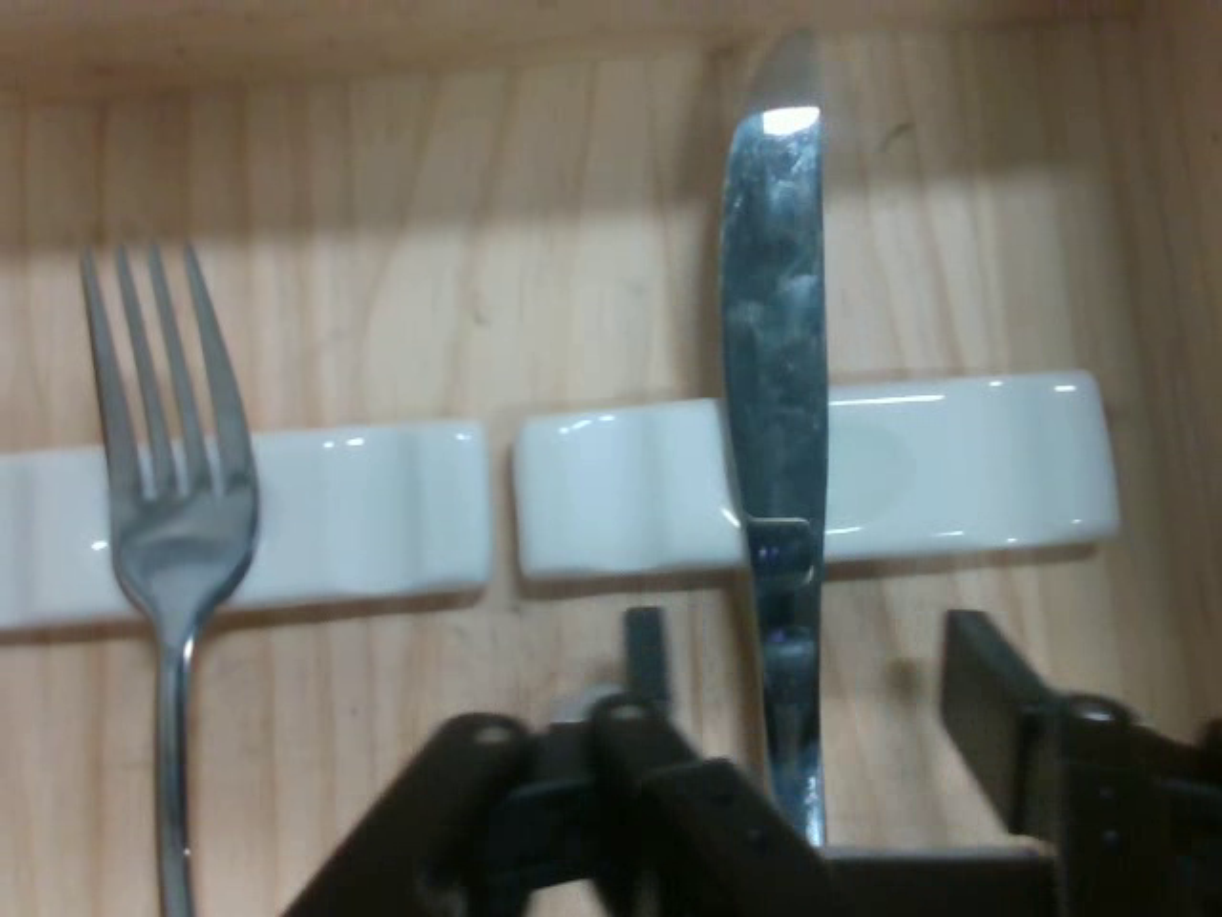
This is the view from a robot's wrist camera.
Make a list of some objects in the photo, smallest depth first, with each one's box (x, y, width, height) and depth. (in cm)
1. silver metal fork: [82, 246, 176, 671]; 21.9 cm
2. white ceramic cutlery rest: [514, 373, 605, 206]; 22.0 cm
3. white ceramic cutlery rest: [0, 422, 493, 207]; 22.1 cm
4. silver metal knife: [720, 32, 109, 812]; 22.7 cm

